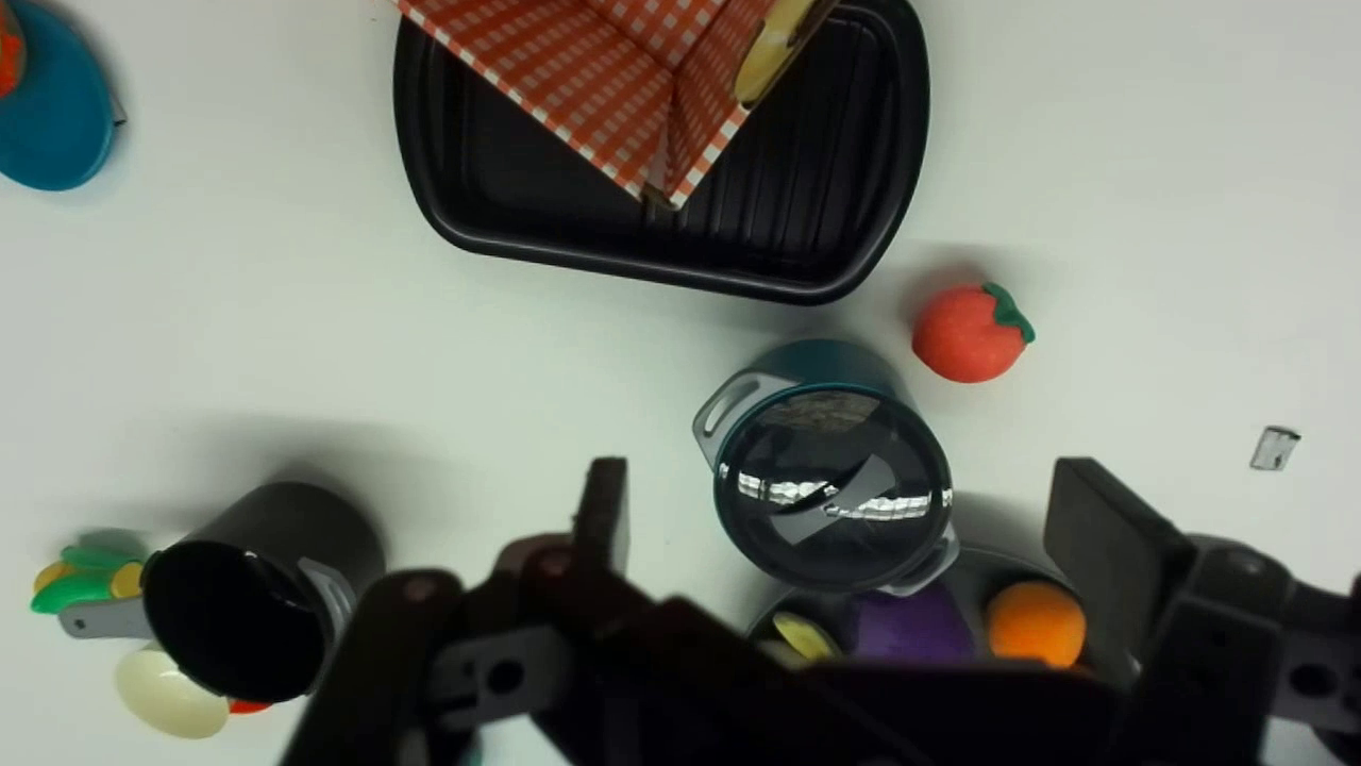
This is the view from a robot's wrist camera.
Input: Reading the image from its top edge downward, does the tomato at 968,334 come after the lid?
Output: No.
Input: With a dark bar growing down from the image's top, would the lid stay uncovered longer than the tomato at 968,334?
Output: Yes.
Input: A puck slides from the tomato at 968,334 horizontally toward the left border of the image. Will it go over the image's central vertical line?
Output: Yes.
